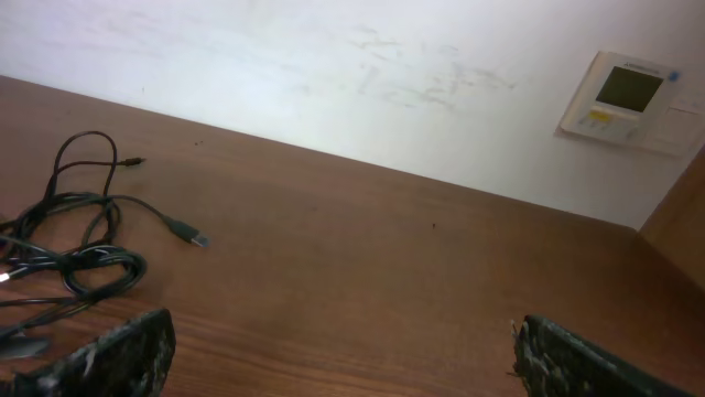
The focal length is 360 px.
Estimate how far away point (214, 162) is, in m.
0.505
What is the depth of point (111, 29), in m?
0.546
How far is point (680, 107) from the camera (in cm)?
55.3
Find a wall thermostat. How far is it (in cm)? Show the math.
Location: (622, 111)
Endpoints: (626, 145), (645, 61)
Size in pixels = √((645 − 626)² + (145 − 61)²) = 86 px
Real size ≈ 12.9 cm
Distance = focal length × real size / size in pixels = 360 × 12.9 / 86 = 54.0 cm
